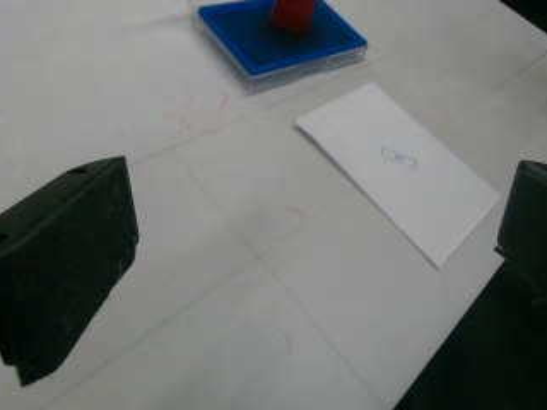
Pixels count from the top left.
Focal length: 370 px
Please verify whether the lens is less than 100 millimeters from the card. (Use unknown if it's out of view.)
No.

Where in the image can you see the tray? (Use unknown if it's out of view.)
x=272, y=43

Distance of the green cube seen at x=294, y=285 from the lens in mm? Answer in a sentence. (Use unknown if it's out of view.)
unknown

